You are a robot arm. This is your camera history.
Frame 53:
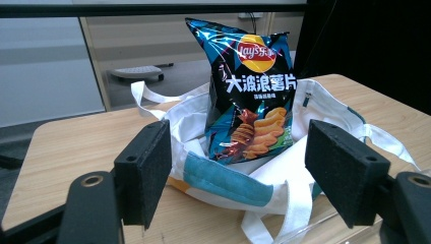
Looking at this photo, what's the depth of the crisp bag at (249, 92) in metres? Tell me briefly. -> The distance from the camera to the crisp bag at (249, 92) is 0.287 meters.
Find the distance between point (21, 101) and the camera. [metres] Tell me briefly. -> Relative to the camera, point (21, 101) sits at a depth of 1.165 meters.
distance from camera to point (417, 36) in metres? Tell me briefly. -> Point (417, 36) is at a depth of 1.103 meters.
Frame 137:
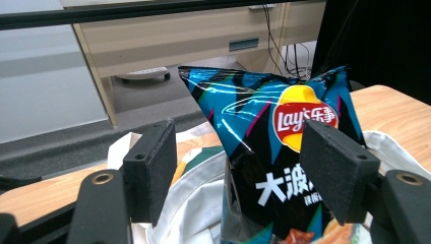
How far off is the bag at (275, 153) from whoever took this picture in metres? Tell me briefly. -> From the viewpoint of this photo, the bag at (275, 153) is 0.159 meters away.
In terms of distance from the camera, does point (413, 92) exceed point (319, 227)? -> yes
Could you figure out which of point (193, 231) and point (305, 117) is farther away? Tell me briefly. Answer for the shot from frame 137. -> Between point (193, 231) and point (305, 117), the more distant from the lens is point (193, 231).
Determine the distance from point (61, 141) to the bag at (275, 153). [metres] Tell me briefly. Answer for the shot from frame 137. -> The bag at (275, 153) lies at a distance from point (61, 141) of about 1.418 meters.
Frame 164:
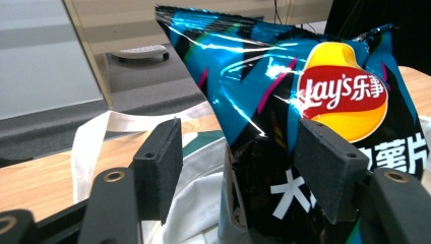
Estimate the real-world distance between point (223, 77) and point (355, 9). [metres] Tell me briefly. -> The distance from point (223, 77) to point (355, 9) is 1.369 meters.
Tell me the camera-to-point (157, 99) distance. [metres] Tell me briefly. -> The estimated depth of point (157, 99) from the camera is 1.361 meters.
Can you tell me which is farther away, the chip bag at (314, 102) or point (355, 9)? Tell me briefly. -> Comparing point (355, 9) and the chip bag at (314, 102), the more distant object is point (355, 9).
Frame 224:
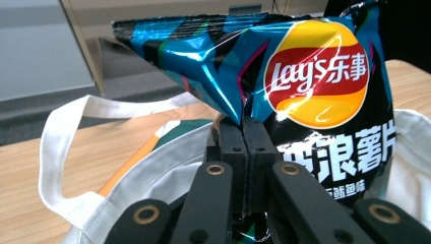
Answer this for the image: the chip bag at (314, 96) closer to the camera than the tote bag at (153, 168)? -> yes
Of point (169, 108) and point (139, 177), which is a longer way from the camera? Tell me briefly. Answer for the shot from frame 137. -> Given point (169, 108) and point (139, 177), the farther one from the lens is point (169, 108).
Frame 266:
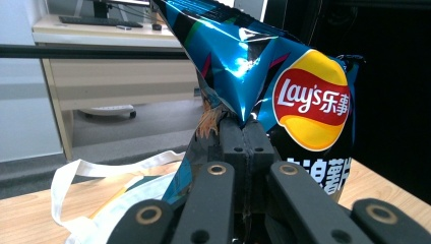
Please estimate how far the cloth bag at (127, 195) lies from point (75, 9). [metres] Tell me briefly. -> Point (75, 9) lies at a distance from the cloth bag at (127, 195) of about 1.676 meters.
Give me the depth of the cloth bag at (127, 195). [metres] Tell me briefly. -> The cloth bag at (127, 195) has a depth from the camera of 0.293 meters.
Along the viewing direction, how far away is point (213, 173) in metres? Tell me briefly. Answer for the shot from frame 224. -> Point (213, 173) sits 0.068 meters from the camera.
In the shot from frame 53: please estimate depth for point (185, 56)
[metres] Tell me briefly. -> Looking through the camera, point (185, 56) is about 1.444 meters away.
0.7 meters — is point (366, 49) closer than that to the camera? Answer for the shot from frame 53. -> no
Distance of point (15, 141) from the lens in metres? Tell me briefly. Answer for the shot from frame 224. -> Measured from the camera, point (15, 141) is 0.998 meters away.
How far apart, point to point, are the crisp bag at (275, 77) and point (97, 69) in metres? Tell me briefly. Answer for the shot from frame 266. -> Straight-line distance, the crisp bag at (275, 77) to point (97, 69): 1.247 meters.
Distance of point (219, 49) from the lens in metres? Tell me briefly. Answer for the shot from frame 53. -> The camera sees point (219, 49) at a depth of 0.280 meters.
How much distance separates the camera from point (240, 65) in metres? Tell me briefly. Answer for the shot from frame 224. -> The camera is separated from point (240, 65) by 0.098 meters.
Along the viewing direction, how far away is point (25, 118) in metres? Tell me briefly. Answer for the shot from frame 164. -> Relative to the camera, point (25, 118) sits at a depth of 1.179 meters.
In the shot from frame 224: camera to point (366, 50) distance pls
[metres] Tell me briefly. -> The range from the camera to point (366, 50) is 0.108 meters.
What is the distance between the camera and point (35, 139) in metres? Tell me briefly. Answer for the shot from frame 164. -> In camera coordinates, point (35, 139) has a depth of 1.096 meters.
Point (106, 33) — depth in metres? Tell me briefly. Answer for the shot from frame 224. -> From where the picture was taken, point (106, 33) is about 1.075 meters away.
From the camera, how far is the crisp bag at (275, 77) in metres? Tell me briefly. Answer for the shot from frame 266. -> The depth of the crisp bag at (275, 77) is 0.115 meters.
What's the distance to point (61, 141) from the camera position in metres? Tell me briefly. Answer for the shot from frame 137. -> The distance from the camera to point (61, 141) is 1.238 meters.
